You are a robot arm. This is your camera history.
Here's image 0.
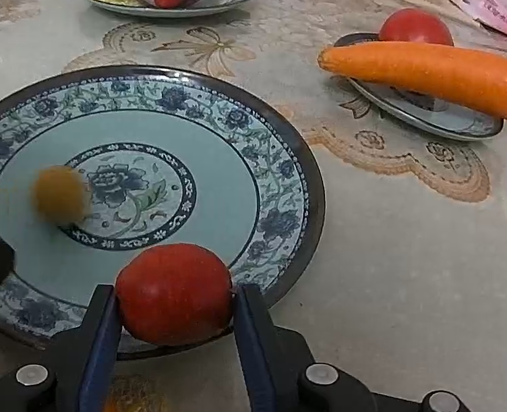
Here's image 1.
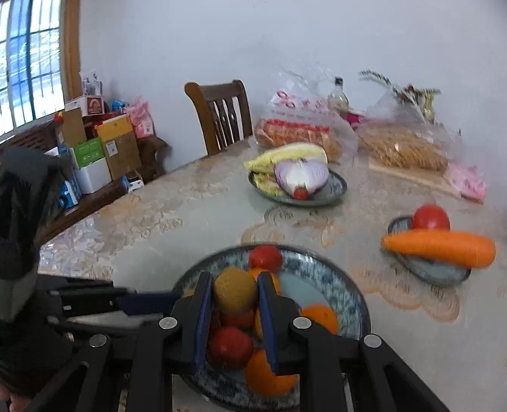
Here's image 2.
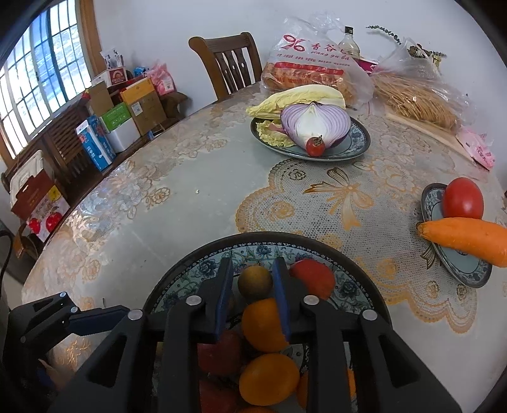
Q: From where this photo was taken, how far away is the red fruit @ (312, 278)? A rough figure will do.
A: around 111 mm
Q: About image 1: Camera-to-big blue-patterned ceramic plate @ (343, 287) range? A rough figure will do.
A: around 204 mm
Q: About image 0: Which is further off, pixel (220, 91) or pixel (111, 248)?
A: pixel (220, 91)
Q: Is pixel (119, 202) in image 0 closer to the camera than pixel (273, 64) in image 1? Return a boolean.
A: true
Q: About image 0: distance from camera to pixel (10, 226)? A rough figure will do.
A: around 154 mm
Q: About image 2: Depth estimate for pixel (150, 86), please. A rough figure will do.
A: around 1174 mm
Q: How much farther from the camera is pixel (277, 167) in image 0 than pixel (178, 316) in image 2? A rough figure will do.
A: 129 mm
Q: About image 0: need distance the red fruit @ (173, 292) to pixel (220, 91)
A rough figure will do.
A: around 147 mm
